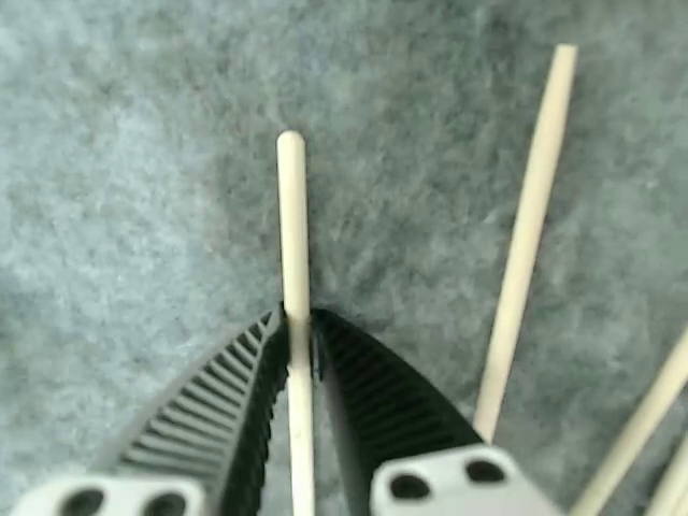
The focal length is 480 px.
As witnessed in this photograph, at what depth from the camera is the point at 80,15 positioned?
0.102 m

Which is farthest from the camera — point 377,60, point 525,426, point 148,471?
point 525,426

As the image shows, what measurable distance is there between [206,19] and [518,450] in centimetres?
12.9

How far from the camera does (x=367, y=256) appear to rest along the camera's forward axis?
4.55 inches

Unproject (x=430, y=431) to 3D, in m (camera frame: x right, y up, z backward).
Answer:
(0.016, -0.031, -0.087)

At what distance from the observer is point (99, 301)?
0.389 feet

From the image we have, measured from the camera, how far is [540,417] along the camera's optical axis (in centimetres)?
12.7

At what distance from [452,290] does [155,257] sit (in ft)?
0.235

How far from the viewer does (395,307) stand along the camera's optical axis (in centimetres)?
11.9

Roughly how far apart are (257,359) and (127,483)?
0.036 metres

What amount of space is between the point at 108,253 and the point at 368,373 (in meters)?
0.067

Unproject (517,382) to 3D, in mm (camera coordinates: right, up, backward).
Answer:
(45, -31, -124)

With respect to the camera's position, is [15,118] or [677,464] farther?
[677,464]

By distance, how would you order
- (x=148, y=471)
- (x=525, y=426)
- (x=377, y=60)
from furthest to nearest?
(x=525, y=426) → (x=377, y=60) → (x=148, y=471)

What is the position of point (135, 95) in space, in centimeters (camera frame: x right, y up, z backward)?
(-4.5, 3.6, -10.6)

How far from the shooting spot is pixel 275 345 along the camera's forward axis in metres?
0.110

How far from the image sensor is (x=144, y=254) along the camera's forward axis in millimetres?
115

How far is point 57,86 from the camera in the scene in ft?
0.345

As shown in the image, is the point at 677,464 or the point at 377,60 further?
the point at 677,464

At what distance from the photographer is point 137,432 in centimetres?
8.5

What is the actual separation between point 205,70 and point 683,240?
11.5cm

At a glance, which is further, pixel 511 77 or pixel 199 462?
pixel 511 77

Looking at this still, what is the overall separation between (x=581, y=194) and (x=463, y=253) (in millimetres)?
29
